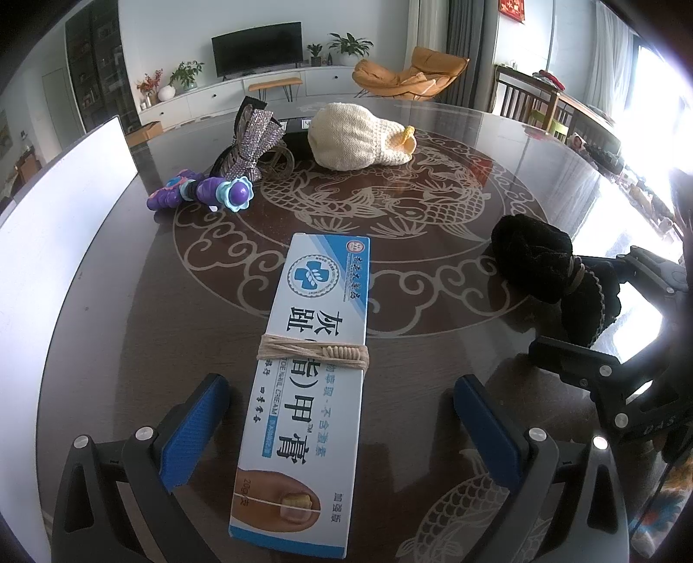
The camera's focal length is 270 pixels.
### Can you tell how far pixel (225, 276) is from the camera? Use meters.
0.161 m

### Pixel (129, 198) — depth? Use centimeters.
24.2 cm

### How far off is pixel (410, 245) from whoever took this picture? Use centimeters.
17.6 cm

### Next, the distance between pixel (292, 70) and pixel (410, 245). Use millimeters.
2756 mm

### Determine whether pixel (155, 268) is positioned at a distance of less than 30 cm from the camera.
Yes

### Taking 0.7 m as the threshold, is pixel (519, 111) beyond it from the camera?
Yes

